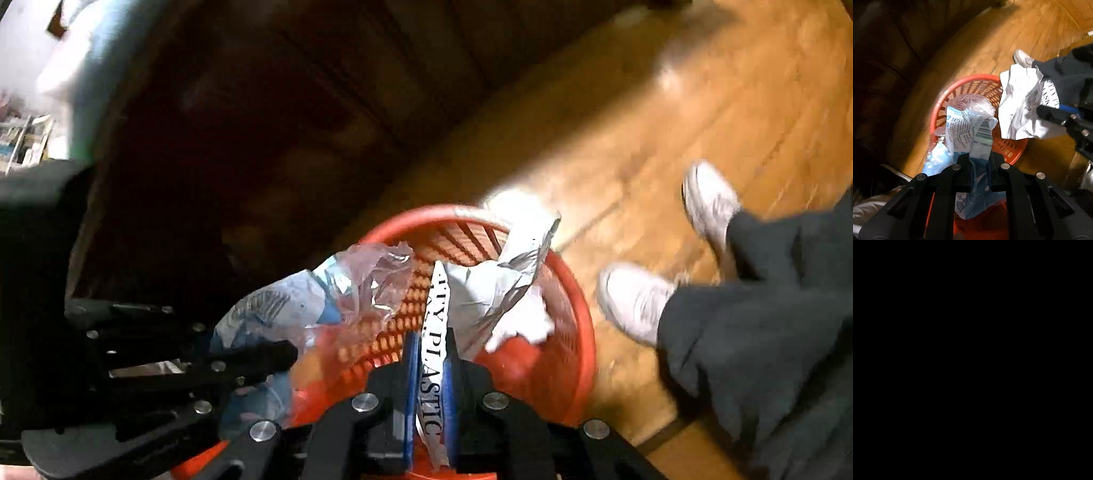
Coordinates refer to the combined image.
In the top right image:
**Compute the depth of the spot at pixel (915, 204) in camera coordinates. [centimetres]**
4.2 cm.

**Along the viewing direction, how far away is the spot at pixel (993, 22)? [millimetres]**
480 mm.

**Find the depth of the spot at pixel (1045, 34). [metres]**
0.560 m.

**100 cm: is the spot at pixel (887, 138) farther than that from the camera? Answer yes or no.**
No.

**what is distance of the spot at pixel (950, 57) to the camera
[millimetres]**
464 mm.

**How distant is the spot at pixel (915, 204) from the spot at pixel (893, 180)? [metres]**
0.568 m.

